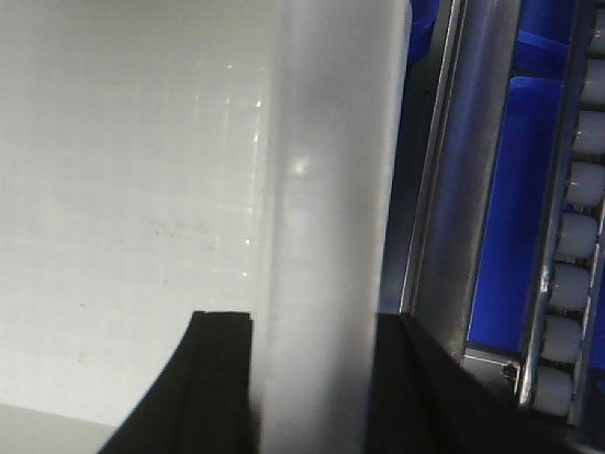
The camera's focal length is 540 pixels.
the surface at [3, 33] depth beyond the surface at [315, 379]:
0.217 meters.
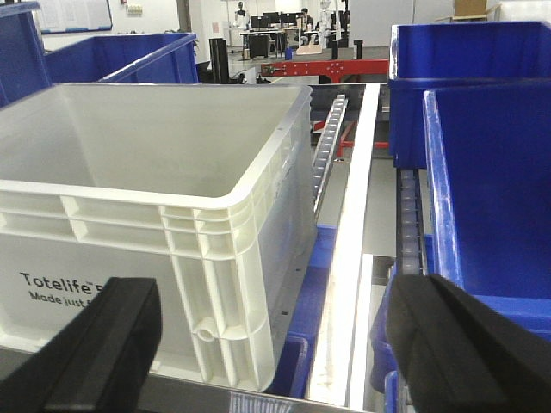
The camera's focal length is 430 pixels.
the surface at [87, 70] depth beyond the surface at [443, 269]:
0.933 meters.
